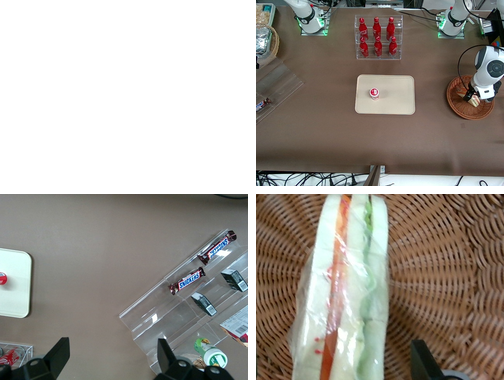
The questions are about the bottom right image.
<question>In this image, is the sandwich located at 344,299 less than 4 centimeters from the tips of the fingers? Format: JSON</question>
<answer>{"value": true}</answer>
